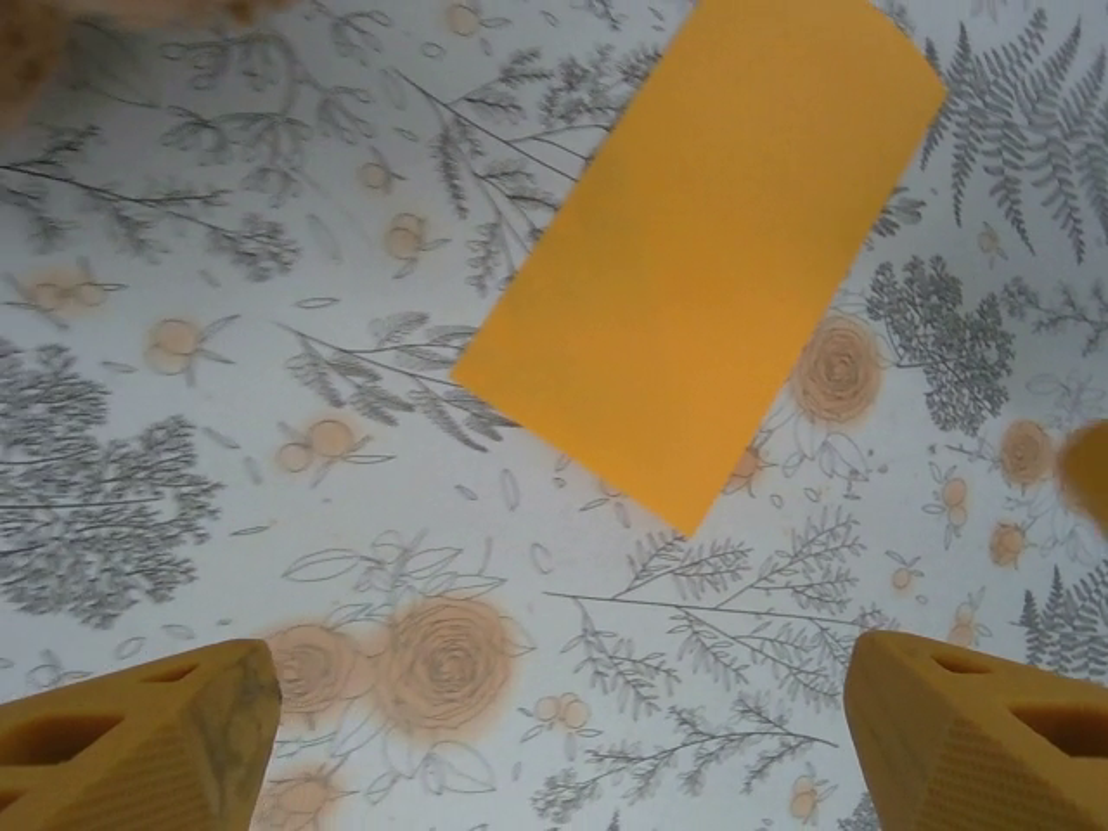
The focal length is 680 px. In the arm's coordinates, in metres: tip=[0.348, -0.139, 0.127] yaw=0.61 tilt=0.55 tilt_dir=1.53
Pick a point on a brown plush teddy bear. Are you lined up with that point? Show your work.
Brown plush teddy bear: at (28, 59)
Where the gripper would land: (423, 529)
Error right in the picture ≈ -0.092 m
Error up in the picture ≈ 0.118 m
Picture right, in the arm's axes = (cos(yaw), sin(yaw)) = (cos(0.61), sin(0.61)) = (0.820, 0.573)
Picture up, in the arm's axes = (-sin(yaw), cos(yaw)) = (-0.573, 0.820)
Move = error right × picture right + error up × picture up = -0.092 × (0.820, 0.573) + 0.118 × (-0.573, 0.820) = (-0.143, 0.044) m
New position = tip + move = (0.348, -0.139) + (-0.143, 0.044) = (0.205, -0.095) m
Length of the move = √((-0.143)² + 0.044²) = 0.150 m
Lined up (within 0.02 m)? 0.150 ≥ 0.02, so no
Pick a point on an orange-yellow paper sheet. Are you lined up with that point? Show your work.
Orange-yellow paper sheet: at (651, 328)
Where the gripper would land: (423, 529)
Error right in the picture ≈ 0.076 m
Error up in the picture ≈ 0.062 m
Picture right, in the arm's axes = (cos(yaw), sin(yaw)) = (cos(0.61), sin(0.61)) = (0.820, 0.573)
Picture up, in the arm's axes = (-sin(yaw), cos(yaw)) = (-0.573, 0.820)
Move = error right × picture right + error up × picture up = 0.076 × (0.820, 0.573) + 0.062 × (-0.573, 0.820) = (0.027, 0.094) m
New position = tip + move = (0.348, -0.139) + (0.027, 0.094) = (0.375, -0.045) m
Length of the move = √(0.027² + 0.094²) = 0.098 m
Lined up (within 0.02 m)? 0.098 ≥ 0.02, so no
